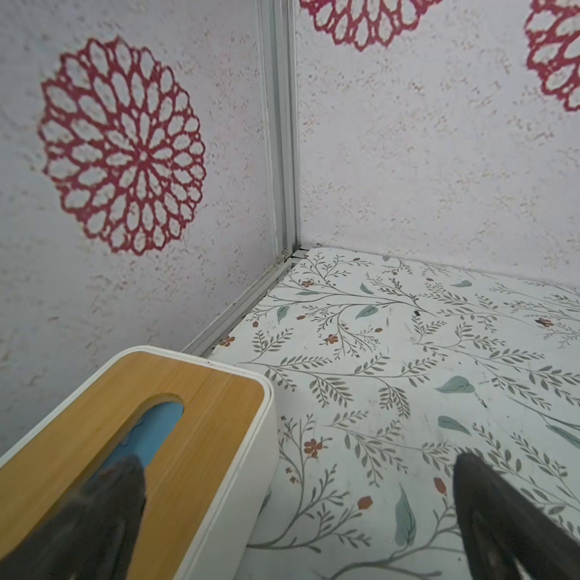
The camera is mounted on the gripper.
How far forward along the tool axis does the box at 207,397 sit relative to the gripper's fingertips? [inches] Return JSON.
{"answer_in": 3.5}
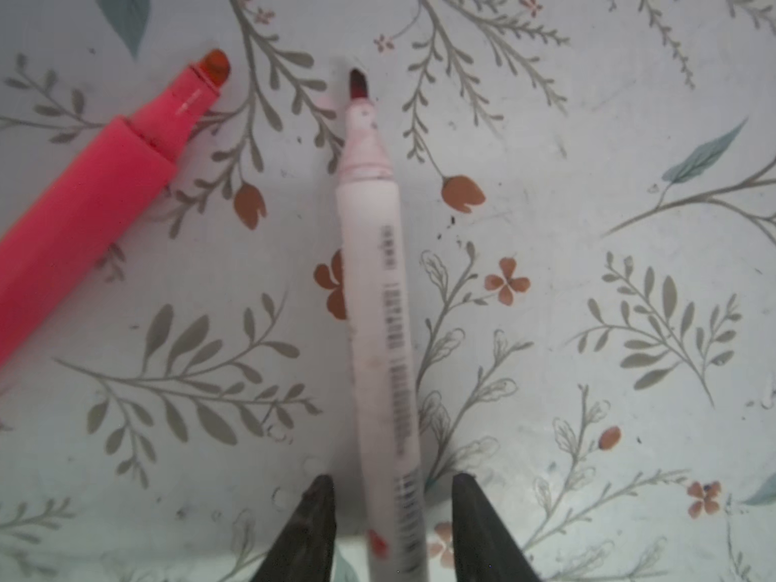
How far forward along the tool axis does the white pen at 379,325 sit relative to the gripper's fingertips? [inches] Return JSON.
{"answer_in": 0.5}
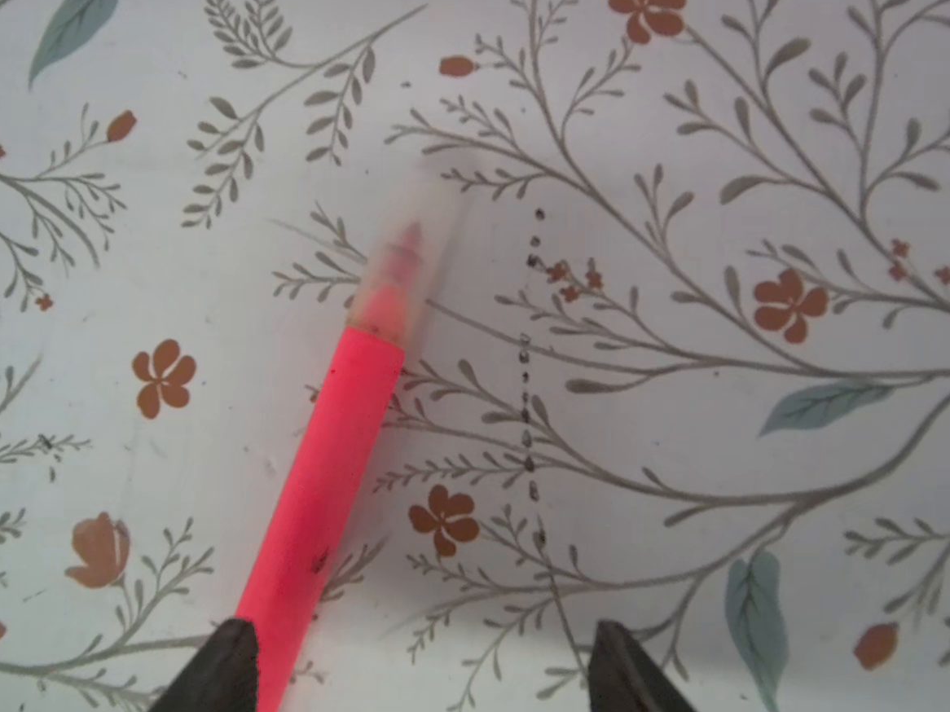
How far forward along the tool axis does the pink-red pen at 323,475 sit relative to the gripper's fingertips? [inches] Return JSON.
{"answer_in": 1.3}
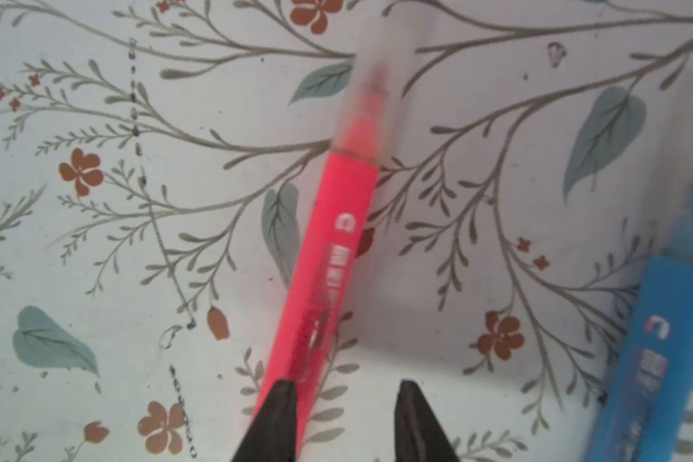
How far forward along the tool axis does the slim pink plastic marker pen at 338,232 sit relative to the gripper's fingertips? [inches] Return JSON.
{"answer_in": 1.2}
